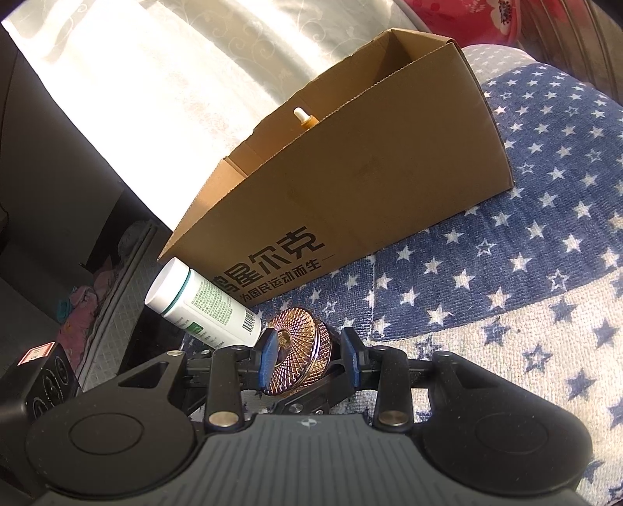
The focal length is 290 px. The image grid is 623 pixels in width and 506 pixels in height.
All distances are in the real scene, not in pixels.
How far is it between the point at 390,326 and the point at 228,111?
0.639 m

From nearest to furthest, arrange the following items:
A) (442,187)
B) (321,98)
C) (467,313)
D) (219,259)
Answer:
(467,313), (442,187), (219,259), (321,98)

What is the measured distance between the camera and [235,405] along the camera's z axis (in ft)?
0.204

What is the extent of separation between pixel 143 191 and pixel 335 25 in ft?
2.780

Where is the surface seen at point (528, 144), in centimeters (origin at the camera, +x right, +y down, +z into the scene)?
(17.4, -9.7, 16.8)

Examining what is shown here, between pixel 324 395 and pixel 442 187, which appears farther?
pixel 442 187

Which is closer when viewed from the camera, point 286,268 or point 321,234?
point 321,234

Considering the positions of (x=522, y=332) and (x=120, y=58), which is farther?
(x=120, y=58)

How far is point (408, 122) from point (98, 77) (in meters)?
0.620

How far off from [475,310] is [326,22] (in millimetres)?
1041

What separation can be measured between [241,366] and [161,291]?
0.148 metres

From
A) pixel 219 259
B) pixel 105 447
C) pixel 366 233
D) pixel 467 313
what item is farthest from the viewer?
pixel 219 259

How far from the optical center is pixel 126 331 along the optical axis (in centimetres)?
158.1

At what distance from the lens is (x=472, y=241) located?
0.546ft

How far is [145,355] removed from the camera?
67.43 inches

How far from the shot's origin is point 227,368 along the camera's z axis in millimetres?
80

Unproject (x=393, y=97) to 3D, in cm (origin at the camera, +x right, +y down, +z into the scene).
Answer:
(4.4, -9.0, 13.2)

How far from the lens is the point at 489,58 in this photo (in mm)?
270

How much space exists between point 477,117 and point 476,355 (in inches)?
5.15

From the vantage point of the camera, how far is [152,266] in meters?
1.901

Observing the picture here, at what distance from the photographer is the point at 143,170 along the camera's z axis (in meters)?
0.448

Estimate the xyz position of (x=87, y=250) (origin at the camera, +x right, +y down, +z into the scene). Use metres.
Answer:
(-2.457, -0.174, 2.531)

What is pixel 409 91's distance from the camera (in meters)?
0.127
